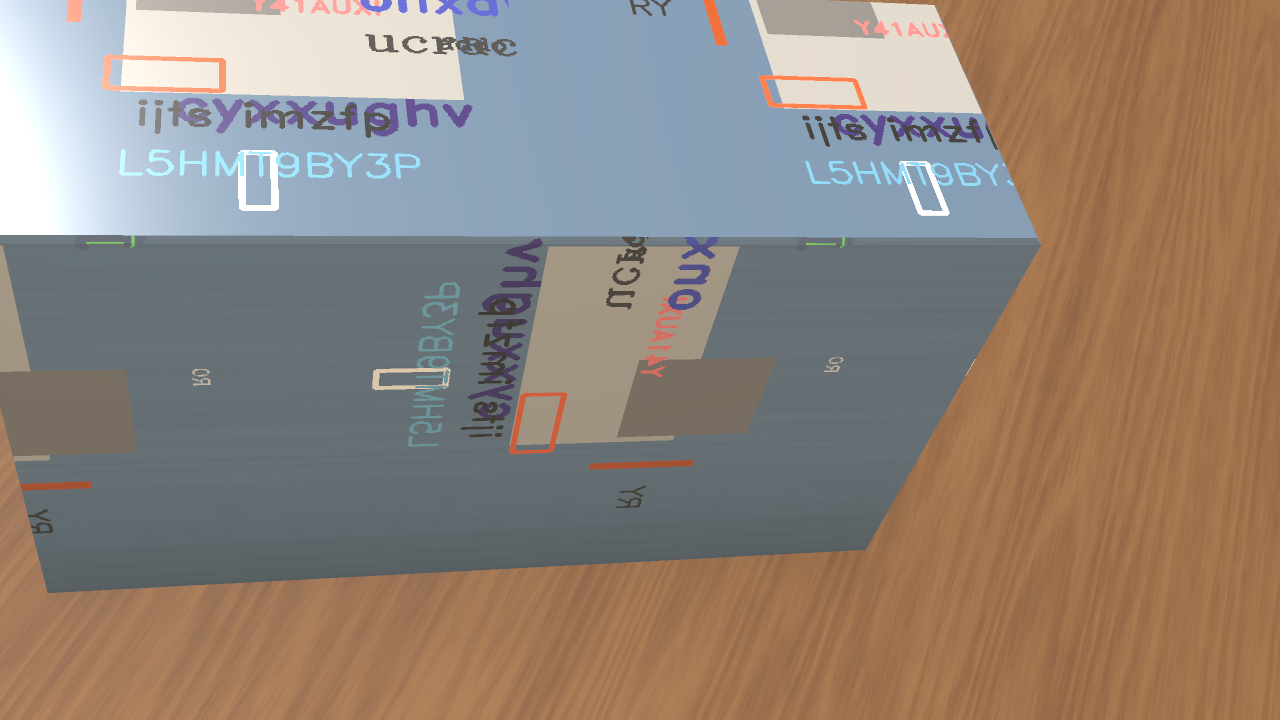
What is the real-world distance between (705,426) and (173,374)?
9.2 cm

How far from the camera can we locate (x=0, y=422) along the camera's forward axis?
29.1 centimetres

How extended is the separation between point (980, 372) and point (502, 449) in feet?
0.457

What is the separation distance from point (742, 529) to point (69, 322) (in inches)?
5.39

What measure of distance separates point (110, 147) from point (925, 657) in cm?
18.3

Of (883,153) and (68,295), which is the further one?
(883,153)

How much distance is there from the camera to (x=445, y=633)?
281 millimetres

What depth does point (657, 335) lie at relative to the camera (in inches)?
9.41

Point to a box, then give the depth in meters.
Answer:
(481,279), 0.221 meters

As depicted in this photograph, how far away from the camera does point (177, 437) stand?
9.43 inches

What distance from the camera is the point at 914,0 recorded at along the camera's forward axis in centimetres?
43.7

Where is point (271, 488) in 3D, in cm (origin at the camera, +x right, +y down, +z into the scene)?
(-6.4, 2.2, 25.5)

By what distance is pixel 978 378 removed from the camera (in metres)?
0.347

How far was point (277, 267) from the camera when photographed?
8.33 inches

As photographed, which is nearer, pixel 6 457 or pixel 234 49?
pixel 234 49

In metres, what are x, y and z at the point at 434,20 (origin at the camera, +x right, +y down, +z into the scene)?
(-0.034, -0.056, 0.243)

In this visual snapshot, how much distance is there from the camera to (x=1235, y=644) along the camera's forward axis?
31.3 centimetres

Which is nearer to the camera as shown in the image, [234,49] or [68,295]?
[68,295]
